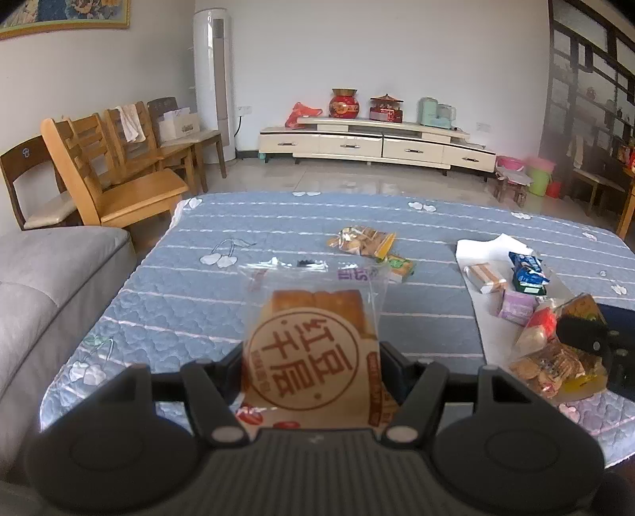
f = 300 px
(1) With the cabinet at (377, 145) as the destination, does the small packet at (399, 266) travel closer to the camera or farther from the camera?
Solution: Farther
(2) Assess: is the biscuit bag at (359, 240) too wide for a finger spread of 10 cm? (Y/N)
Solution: N
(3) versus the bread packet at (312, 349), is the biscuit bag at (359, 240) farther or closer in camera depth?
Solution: Farther
